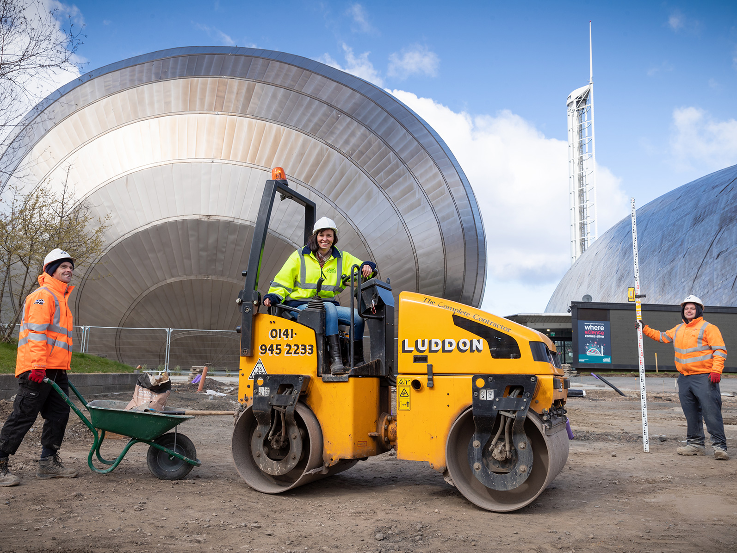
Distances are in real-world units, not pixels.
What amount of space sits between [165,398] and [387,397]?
3.43 meters

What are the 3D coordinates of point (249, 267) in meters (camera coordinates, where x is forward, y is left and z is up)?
(4.84, 1.04, 0.08)

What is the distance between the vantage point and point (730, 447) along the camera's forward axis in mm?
7338

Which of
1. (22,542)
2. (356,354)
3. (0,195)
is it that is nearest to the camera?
(22,542)

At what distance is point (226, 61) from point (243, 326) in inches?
541

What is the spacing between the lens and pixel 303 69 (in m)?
16.5

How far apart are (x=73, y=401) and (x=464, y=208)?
1174 centimetres

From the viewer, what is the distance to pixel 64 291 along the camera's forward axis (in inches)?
202

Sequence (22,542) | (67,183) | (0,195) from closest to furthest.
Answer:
(22,542)
(0,195)
(67,183)

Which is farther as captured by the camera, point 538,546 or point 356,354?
point 356,354

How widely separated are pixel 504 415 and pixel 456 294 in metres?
13.2

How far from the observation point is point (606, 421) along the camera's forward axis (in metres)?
10.4

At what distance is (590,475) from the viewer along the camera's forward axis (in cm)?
545

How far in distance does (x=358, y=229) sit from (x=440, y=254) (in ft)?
8.85

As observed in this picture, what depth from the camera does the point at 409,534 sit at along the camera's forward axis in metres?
3.43

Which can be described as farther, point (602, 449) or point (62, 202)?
point (62, 202)

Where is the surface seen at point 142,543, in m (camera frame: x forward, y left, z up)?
(3.14, 1.28, -1.51)

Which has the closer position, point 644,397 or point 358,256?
point 644,397

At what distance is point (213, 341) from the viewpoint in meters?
15.6

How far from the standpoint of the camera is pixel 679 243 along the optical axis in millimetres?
41603

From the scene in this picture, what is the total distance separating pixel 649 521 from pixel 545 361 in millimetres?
1221

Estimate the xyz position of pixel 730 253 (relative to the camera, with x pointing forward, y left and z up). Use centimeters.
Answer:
(3721, -2390, 150)

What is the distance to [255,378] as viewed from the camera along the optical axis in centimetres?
471
